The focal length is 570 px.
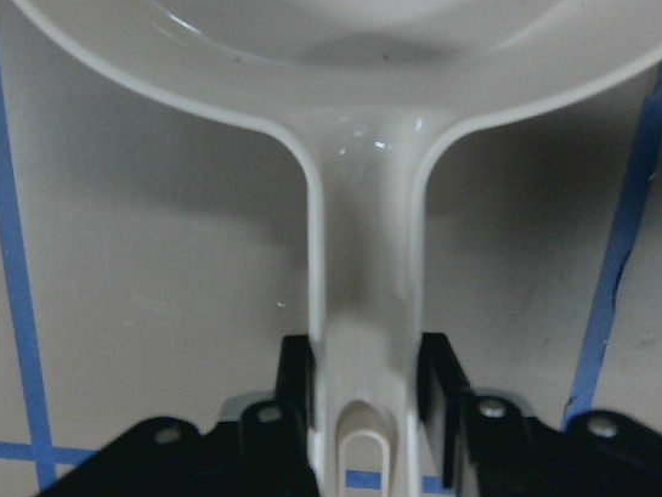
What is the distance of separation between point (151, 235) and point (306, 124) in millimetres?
90

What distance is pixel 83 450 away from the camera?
25.4cm

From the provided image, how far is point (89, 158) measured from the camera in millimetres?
211

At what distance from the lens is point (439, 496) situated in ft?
0.828

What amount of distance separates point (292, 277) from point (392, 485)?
0.291ft

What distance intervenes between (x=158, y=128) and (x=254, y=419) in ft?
0.442

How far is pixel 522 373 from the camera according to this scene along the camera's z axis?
236 millimetres

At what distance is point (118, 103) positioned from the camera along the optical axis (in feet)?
0.670

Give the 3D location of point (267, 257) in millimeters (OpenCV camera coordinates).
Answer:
(-25, 3, 222)

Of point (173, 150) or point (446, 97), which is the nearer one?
point (446, 97)

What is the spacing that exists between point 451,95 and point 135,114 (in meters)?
0.113

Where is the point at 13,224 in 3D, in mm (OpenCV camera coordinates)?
(-124, -9, 220)

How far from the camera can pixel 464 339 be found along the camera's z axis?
9.11 inches

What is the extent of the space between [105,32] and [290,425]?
122mm

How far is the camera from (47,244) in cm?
22.2

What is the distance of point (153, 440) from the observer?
10.0 centimetres

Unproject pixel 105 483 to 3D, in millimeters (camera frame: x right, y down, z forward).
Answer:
(-36, 37, 90)

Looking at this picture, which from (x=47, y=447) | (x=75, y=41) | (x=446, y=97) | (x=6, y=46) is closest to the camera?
(x=75, y=41)

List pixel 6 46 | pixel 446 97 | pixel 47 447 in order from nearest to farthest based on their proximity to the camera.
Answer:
pixel 446 97, pixel 6 46, pixel 47 447

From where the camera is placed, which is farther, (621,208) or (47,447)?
(47,447)

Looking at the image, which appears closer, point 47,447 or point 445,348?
point 445,348

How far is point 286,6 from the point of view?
0.187 metres

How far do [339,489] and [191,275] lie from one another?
0.101 metres
